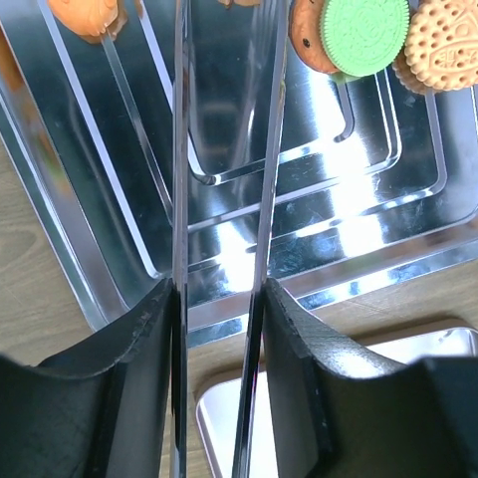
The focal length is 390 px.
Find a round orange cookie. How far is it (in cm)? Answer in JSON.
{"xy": [86, 17], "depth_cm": 17.7}
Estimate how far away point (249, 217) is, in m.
0.22
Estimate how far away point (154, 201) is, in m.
0.22
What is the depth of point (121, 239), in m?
0.22
